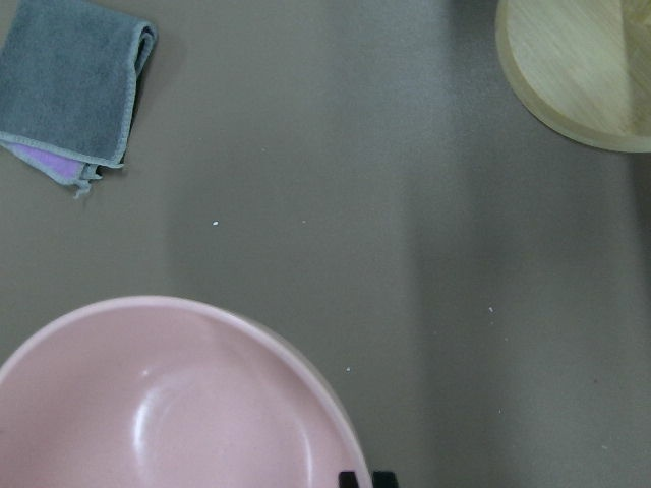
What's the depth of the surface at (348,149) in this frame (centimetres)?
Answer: Around 29.9 centimetres
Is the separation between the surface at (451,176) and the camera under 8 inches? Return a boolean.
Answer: False
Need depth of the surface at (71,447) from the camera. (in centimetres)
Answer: Around 19.7 centimetres
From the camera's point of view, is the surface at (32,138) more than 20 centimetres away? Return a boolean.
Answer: True
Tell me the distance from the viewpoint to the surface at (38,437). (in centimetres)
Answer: Around 18.9 centimetres
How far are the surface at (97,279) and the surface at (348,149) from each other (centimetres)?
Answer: Around 20.3 centimetres
